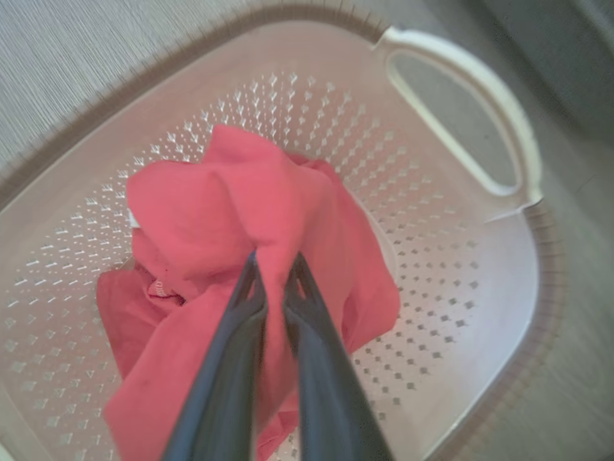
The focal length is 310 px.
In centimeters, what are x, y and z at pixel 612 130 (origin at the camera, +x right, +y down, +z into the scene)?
(23.1, -7.5, 24.0)

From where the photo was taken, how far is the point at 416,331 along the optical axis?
22.9 centimetres

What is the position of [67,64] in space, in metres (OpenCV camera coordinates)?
(-0.255, -0.176, 0.306)

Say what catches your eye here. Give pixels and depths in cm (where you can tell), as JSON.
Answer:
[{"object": "clothing", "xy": [224, 205]}, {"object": "basket", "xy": [454, 308], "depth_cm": 20.8}]

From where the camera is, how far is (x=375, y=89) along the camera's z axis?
0.167m

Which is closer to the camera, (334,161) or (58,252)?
(58,252)

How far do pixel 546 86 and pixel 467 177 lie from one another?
177 mm

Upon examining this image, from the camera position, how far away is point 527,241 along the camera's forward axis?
0.516ft

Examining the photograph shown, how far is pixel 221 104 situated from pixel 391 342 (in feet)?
0.662

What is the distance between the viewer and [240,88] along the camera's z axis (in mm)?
172

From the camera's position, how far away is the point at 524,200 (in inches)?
5.77

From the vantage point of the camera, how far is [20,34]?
11.90 inches

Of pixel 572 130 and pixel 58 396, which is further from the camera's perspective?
pixel 572 130

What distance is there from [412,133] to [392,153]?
0.023m

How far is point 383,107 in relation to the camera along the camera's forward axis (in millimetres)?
173

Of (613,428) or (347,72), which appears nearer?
(347,72)

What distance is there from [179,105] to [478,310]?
0.668ft

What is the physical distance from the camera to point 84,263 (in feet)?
0.675
